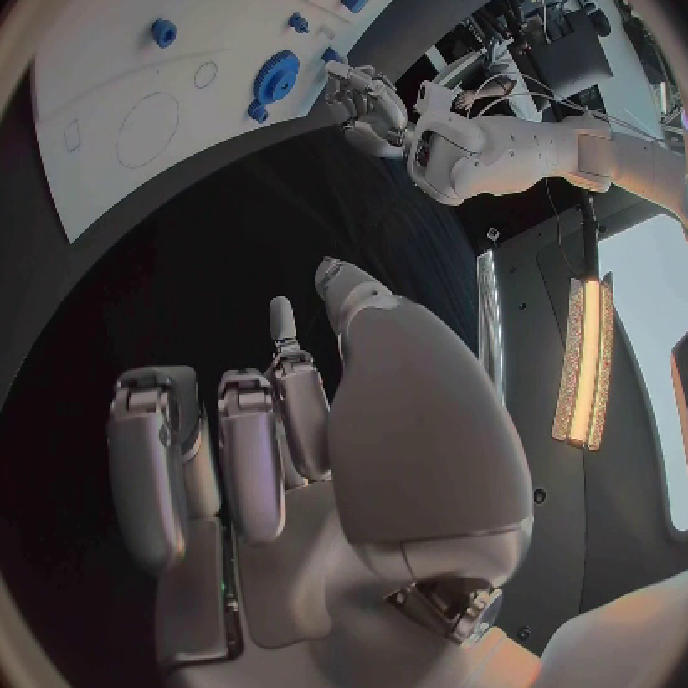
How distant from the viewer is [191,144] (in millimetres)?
179

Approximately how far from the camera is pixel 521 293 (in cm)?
174.9

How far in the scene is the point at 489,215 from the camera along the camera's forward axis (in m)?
2.282

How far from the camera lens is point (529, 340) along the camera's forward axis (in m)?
1.453

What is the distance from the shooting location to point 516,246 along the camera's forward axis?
2.112m

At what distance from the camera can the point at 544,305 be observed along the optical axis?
1.458 metres

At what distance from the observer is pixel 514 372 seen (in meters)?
1.446

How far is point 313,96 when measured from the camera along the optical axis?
297mm

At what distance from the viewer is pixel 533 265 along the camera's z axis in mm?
1763
